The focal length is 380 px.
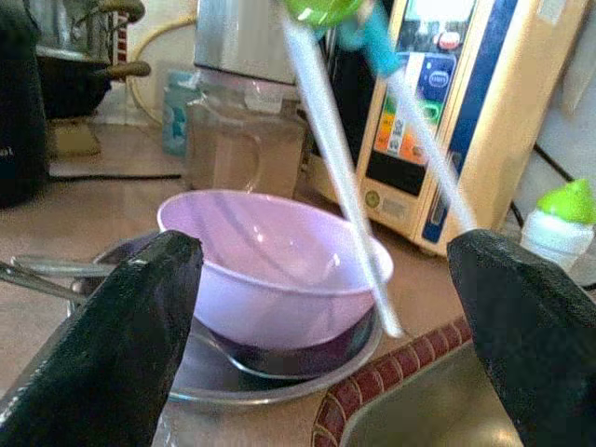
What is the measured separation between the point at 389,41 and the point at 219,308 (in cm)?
14.2

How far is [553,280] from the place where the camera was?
2.72 inches

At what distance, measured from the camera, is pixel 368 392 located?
0.223 metres

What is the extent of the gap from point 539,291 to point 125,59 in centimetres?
82.8

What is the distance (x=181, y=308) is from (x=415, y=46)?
1.192ft

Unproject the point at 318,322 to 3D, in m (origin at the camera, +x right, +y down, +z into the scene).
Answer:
(0.010, 0.052, 0.187)

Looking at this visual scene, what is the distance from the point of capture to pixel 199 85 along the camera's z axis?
1.343ft

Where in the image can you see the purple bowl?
(270,266)

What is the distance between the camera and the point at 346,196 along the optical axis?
4.63 inches

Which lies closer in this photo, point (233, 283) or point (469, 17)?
point (233, 283)

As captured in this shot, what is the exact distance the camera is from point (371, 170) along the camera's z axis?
0.415 meters

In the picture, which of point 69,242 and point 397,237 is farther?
point 397,237

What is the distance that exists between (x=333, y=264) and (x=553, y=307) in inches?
8.08

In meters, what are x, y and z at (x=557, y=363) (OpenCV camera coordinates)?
(0.044, 0.025, 0.063)

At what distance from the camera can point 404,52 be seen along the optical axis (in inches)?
14.60

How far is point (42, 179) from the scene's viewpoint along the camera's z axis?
36.5cm

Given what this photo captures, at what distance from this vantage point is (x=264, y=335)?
19.0cm

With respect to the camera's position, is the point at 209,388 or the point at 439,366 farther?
the point at 439,366
